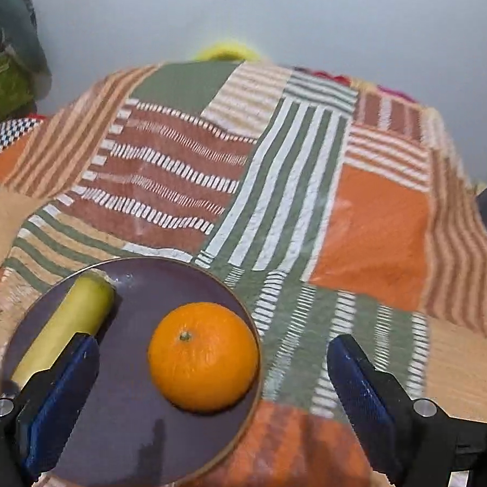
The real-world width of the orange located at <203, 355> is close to 2.6 inches.
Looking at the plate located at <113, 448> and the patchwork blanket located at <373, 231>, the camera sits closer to the plate.
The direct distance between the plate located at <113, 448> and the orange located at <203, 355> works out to 3.4 inches.
